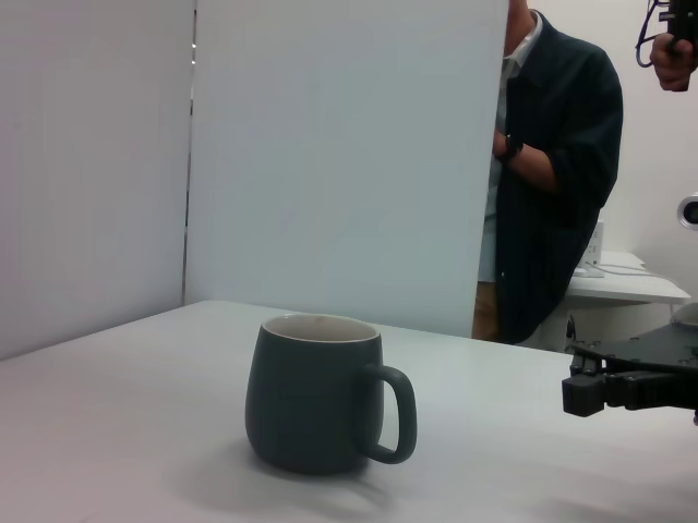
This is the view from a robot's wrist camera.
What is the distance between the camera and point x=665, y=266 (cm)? 218.2 cm
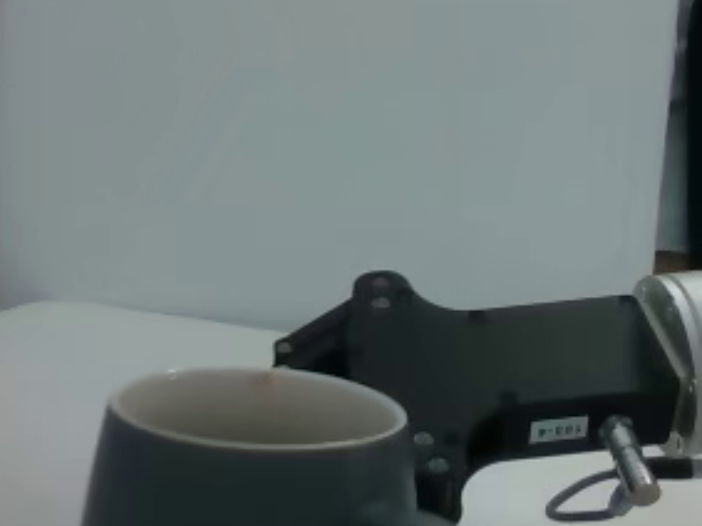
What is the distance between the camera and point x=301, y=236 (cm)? 89.2 cm
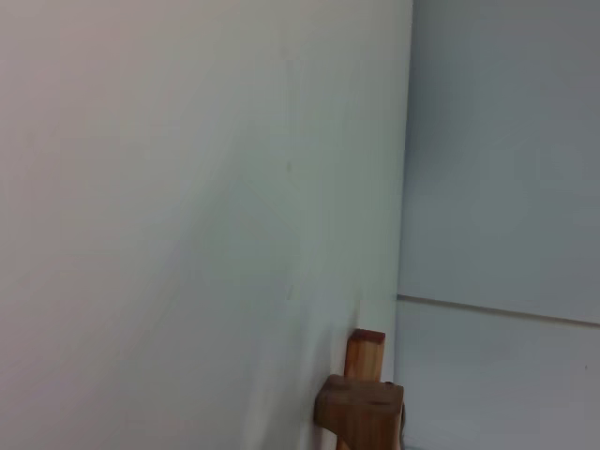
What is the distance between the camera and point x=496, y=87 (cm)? 45.7 cm
